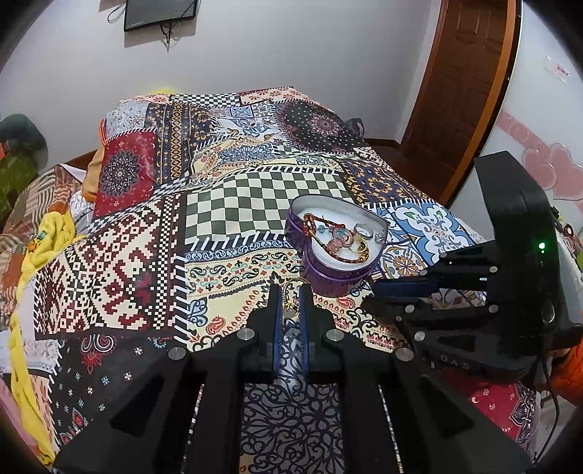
1. How long would a straight line from the surface at 381,154 to the surface at 381,173 be?
about 1.74m
2. Taking the surface at 381,173 as the closer one, how much farther is the surface at 418,185?
about 1.29m
3. Who's closer to the camera, the surface at 397,103 or the surface at 429,230?
the surface at 429,230
4. Tell me if the surface at 344,61 is farther away than the surface at 381,154. True or false?
false
5. Find out if the surface at 313,321 is farther than 0.05m from the camera
True or false?
true
